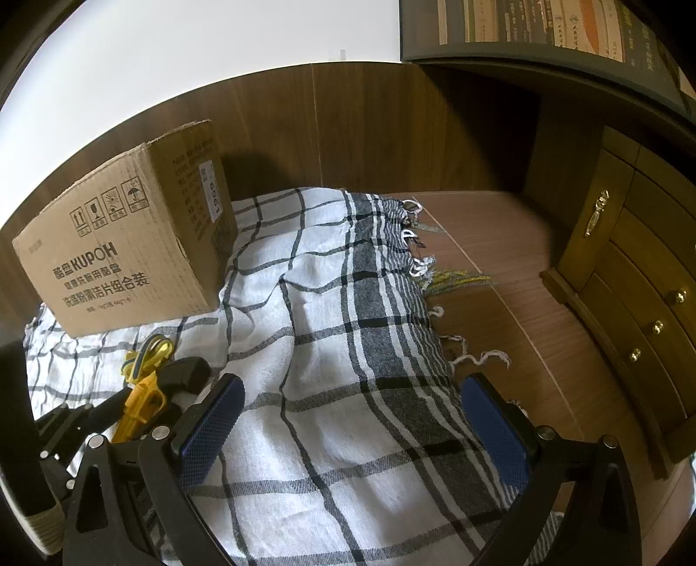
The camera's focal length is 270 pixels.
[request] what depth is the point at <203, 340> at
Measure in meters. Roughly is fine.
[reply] Around 0.19 m.
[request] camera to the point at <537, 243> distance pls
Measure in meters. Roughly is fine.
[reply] Looks like 0.30 m.
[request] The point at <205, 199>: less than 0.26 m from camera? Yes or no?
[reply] yes
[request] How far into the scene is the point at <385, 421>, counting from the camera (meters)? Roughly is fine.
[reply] 0.15 m.
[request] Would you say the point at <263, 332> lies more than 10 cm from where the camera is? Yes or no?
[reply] yes
